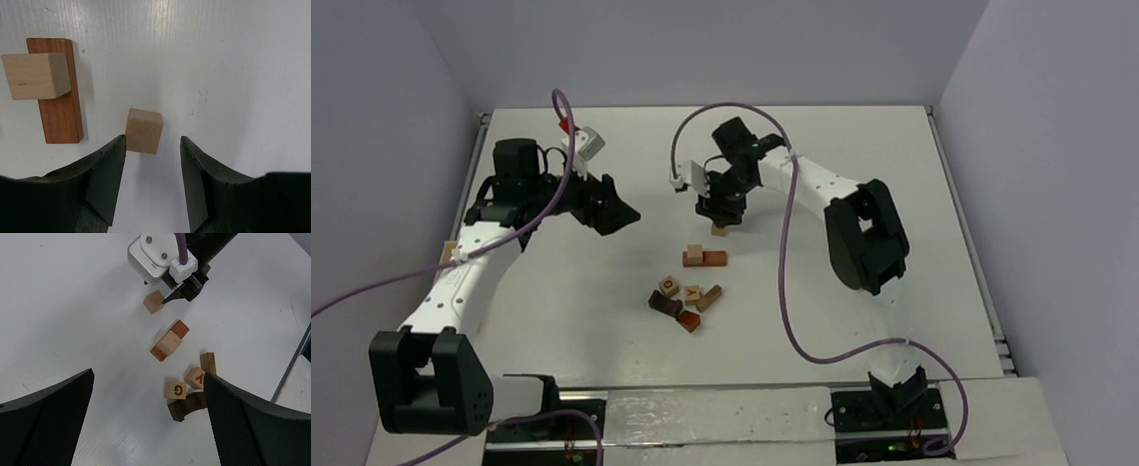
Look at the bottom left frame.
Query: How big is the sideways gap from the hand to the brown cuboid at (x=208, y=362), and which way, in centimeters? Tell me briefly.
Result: About 10.6 cm to the right, I think.
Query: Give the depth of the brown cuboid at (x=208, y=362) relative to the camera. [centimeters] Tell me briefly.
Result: About 36.3 cm from the camera.
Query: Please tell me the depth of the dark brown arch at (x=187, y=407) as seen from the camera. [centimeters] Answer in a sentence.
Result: The camera is 34.4 cm from the dark brown arch at (x=187, y=407).
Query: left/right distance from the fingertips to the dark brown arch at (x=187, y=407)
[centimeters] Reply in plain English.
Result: 6.4 cm to the right to line up with the dark brown arch at (x=187, y=407).
